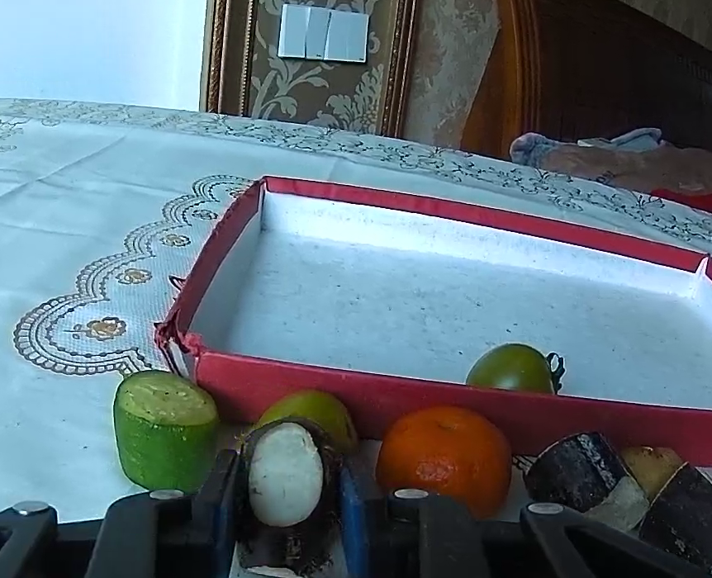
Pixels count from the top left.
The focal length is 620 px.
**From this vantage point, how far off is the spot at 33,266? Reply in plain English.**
Seen from the camera, the spot at 33,266 lies at a depth of 11.7 inches.

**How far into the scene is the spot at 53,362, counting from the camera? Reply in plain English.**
The spot at 53,362 has a depth from the camera of 9.0 inches.

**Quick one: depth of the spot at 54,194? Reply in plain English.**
The spot at 54,194 has a depth from the camera of 15.5 inches.

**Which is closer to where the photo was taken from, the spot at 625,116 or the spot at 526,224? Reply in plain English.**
When the spot at 625,116 and the spot at 526,224 are compared by distance to the camera, the closer is the spot at 526,224.

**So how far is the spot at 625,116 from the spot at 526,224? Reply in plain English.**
A straight line from the spot at 625,116 to the spot at 526,224 would be 54.6 inches long.

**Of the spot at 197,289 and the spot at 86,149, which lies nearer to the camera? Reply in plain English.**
When the spot at 197,289 and the spot at 86,149 are compared by distance to the camera, the closer is the spot at 197,289.

